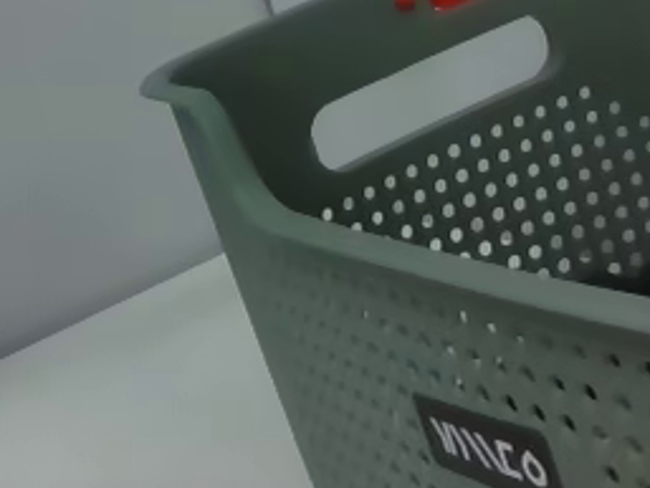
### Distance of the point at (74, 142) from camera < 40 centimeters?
No.

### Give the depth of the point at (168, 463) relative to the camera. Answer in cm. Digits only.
69.5

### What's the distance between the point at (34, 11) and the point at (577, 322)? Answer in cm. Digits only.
59.1

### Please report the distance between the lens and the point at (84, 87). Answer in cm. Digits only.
89.0

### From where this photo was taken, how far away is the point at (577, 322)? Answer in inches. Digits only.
13.4

